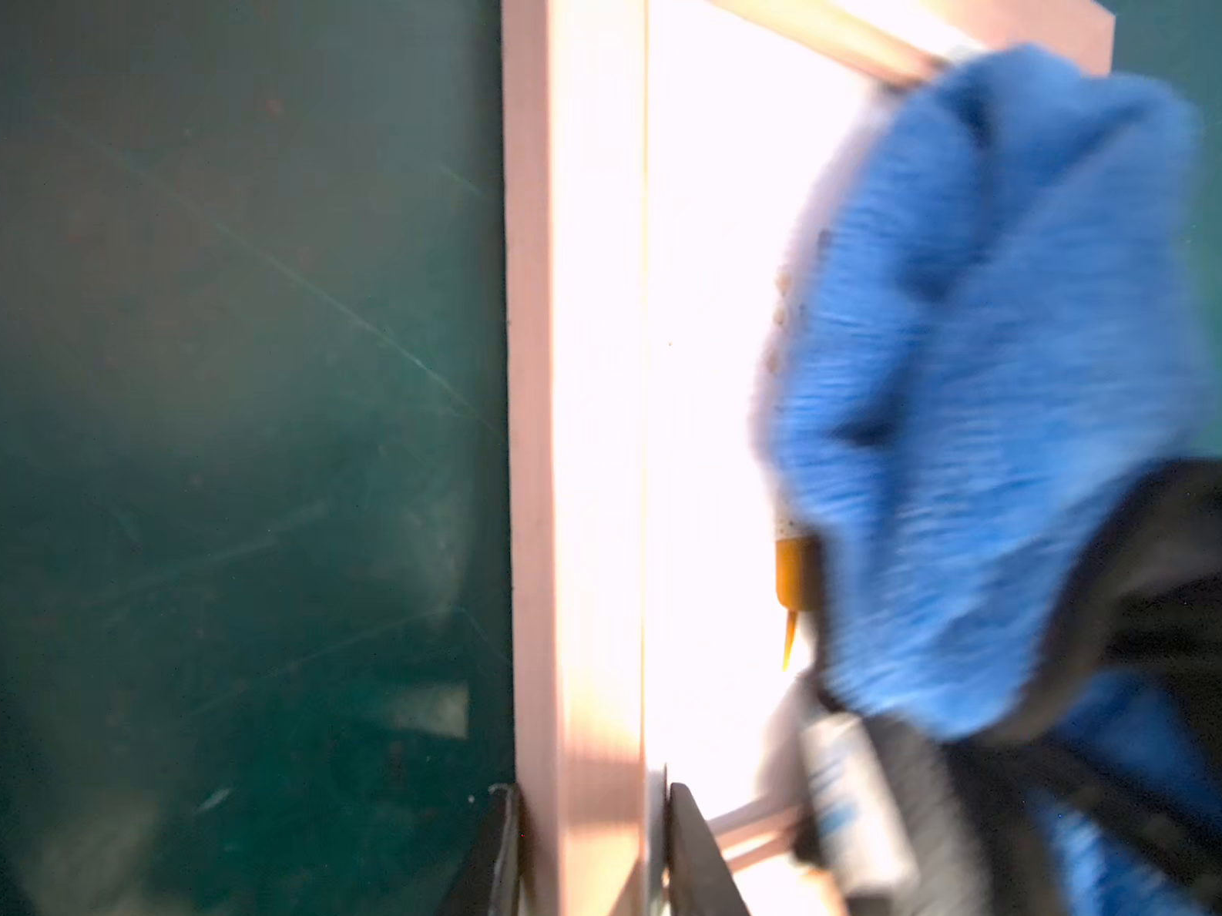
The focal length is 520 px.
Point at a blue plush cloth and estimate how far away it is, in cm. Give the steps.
Location: (996, 370)
Endpoints: (886, 711), (1100, 80)
Apparent span = sqrt((1100 - 886)^2 + (711 - 80)^2) = 666 px
True span: about 10.6 cm
Distance from the camera = focal length * true span / apparent span = 520 * 10.6 / 666 = 8.3 cm
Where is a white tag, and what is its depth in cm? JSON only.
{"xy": [863, 833], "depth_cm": 9.8}
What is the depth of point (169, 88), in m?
0.068
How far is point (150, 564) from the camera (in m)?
0.072
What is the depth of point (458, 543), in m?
0.089
